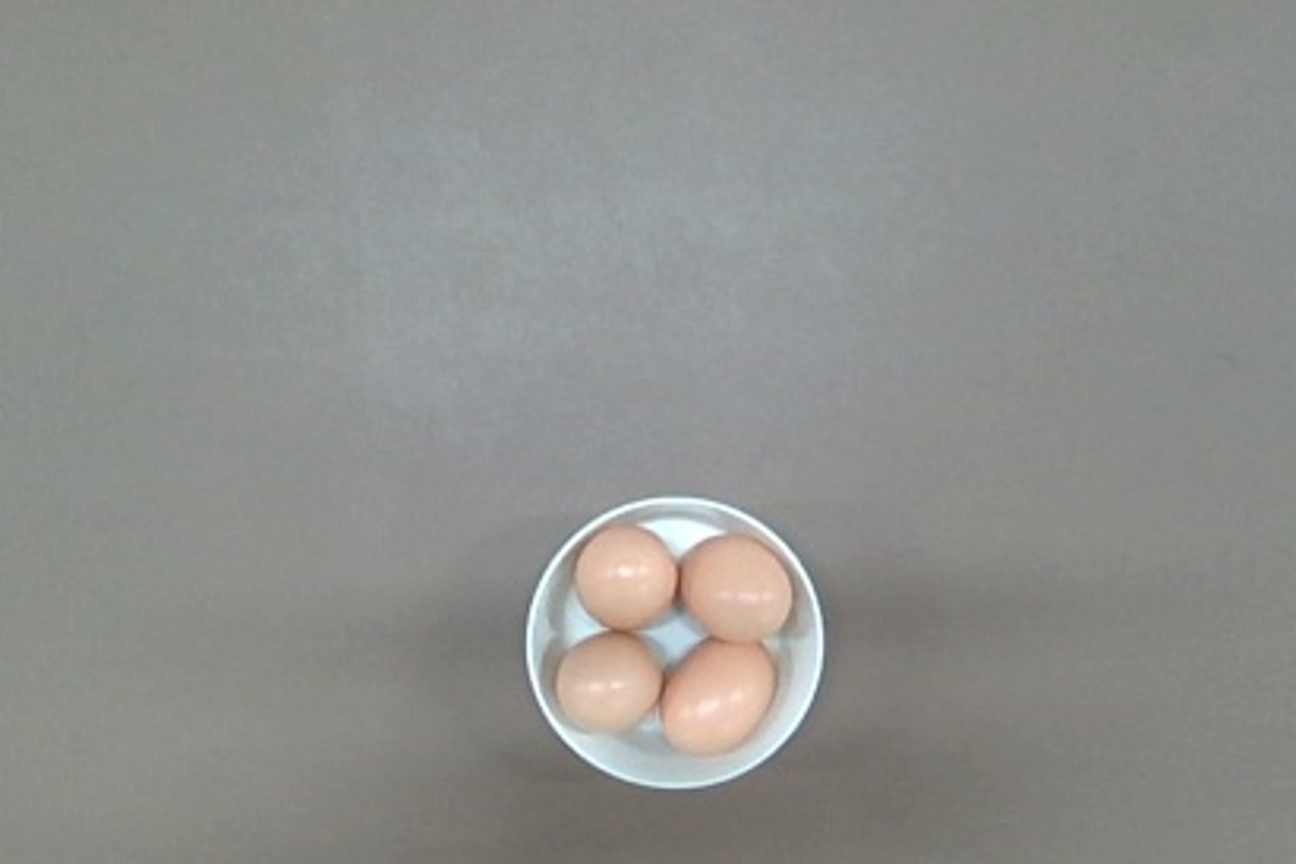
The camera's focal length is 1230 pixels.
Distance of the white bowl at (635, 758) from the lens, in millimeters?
roughly 503 millimeters
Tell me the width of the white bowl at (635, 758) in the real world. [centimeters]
roughly 12.0 centimeters
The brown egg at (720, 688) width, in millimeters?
roughly 44 millimeters
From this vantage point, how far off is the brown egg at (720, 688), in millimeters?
roughly 491 millimeters
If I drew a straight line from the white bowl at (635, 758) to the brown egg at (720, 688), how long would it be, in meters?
roughly 0.047 meters
